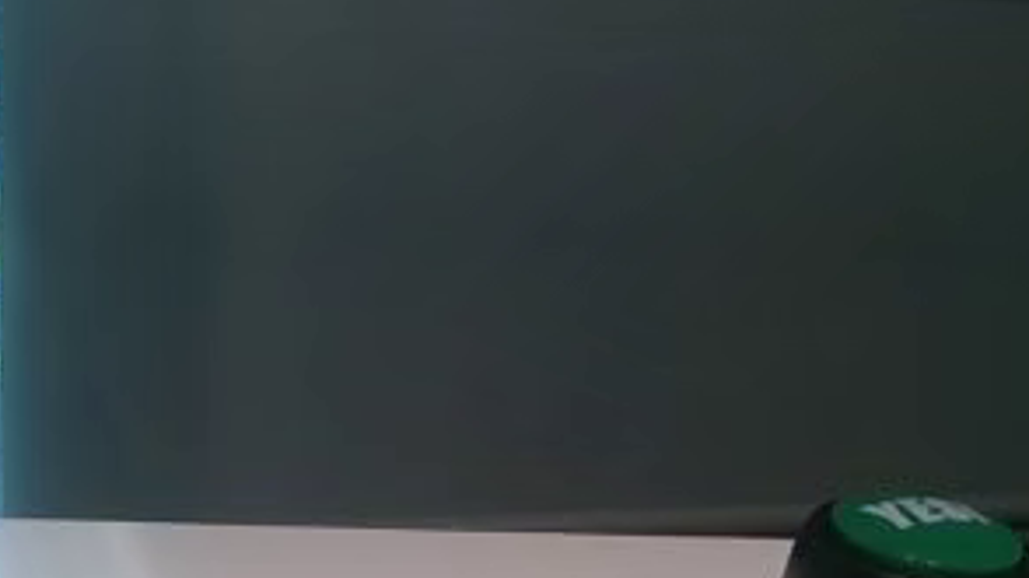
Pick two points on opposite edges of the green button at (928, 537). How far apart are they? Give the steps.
Physical span ≈ 6.2 cm
Opposite edges: (841, 537), (1020, 537)
Apparent span = 1020 - 841 = 179 px
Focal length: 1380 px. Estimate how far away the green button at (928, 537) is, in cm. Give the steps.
Depth = focal length * physical span / apparent span = 1380 * 6.2 / 179 = 47.8 cm
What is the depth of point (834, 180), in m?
1.023
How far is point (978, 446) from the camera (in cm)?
113.5
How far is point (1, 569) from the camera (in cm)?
46.0
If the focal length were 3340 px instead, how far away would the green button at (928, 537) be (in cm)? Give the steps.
Depth = focal length * physical span / apparent span = 3340 * 6.2 / 179 = 115.7 cm
